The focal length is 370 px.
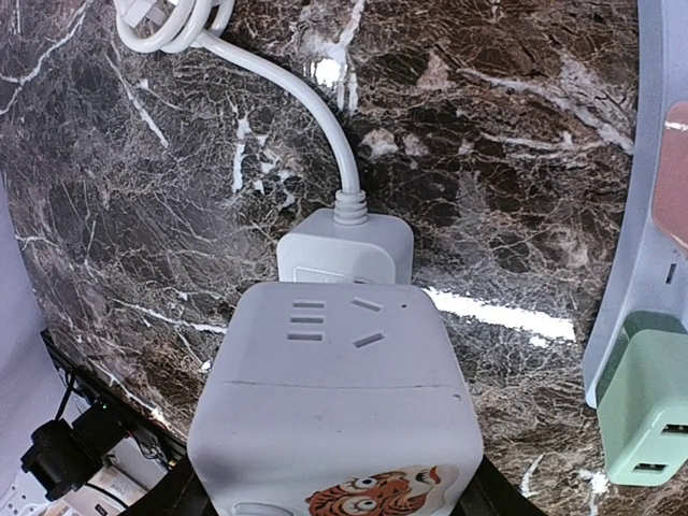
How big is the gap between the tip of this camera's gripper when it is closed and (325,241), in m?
0.071

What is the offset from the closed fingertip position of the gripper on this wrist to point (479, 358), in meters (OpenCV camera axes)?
(0.070, -0.004, 0.070)

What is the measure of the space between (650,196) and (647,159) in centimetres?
1.3

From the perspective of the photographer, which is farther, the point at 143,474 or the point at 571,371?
the point at 143,474

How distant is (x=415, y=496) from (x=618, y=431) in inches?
2.90

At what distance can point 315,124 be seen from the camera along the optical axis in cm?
15.0

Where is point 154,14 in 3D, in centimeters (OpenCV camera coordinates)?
(-7.4, -10.0, 11.6)

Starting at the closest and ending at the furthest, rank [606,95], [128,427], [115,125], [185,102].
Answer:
[606,95], [185,102], [115,125], [128,427]

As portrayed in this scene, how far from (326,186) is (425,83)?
0.062 meters

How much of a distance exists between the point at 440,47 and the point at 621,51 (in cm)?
6.9

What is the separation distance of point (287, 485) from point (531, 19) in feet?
0.506

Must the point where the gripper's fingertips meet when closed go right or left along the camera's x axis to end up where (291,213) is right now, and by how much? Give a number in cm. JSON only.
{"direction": "left", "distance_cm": 2.0}

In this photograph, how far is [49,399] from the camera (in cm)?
52.6

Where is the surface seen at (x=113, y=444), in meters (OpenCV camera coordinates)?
(-0.292, 0.245, 0.384)

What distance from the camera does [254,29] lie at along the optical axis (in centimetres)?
14.1

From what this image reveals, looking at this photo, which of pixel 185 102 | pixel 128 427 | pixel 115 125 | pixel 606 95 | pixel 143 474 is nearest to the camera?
pixel 606 95

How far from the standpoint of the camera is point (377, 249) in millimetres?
128

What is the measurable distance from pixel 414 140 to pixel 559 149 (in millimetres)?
56

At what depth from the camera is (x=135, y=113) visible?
0.190 meters

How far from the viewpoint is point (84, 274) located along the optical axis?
300mm

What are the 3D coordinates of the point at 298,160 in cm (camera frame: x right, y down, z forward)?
(-1.6, -4.4, 16.1)

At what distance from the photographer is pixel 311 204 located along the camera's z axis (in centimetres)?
16.7

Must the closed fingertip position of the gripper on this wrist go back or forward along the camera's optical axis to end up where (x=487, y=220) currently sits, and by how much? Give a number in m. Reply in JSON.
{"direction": "forward", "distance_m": 0.043}

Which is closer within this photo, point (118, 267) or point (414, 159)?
point (414, 159)

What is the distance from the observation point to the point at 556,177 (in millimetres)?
118

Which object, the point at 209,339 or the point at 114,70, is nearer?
the point at 114,70

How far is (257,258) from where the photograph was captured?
194 mm
